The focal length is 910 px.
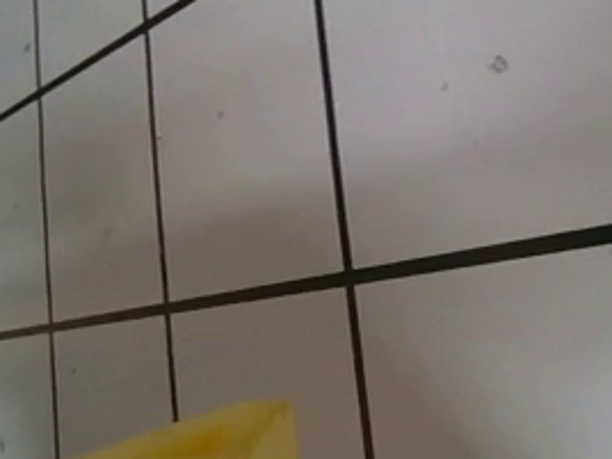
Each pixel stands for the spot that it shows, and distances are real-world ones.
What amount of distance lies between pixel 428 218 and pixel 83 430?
212 mm

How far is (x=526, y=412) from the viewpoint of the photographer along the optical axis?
0.20m

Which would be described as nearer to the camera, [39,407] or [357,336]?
[357,336]

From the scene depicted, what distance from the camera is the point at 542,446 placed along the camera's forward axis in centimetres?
19.2

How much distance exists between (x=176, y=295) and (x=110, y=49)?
10.3cm

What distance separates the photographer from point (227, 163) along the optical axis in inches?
11.42

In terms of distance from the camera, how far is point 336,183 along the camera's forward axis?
247 millimetres

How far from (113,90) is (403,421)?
18.8cm

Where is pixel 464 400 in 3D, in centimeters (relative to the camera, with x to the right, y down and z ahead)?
(3.7, 3.9, 21.1)

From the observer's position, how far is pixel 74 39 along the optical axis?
0.38 meters

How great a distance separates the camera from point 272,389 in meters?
0.27

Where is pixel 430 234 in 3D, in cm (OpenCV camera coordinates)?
(3.0, 0.1, 21.7)

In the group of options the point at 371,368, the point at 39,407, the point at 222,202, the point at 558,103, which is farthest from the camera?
the point at 39,407

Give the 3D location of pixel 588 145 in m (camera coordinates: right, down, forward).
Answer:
(0.057, -0.017, 0.178)

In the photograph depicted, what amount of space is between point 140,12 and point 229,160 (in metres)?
0.08

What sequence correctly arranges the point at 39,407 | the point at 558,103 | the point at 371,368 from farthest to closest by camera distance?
the point at 39,407 > the point at 371,368 > the point at 558,103

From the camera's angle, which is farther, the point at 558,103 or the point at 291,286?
the point at 291,286

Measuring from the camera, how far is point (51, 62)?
0.40m

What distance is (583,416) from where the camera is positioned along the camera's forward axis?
0.600 ft

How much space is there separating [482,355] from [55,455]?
248mm

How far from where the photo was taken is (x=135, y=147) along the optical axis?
0.34 m
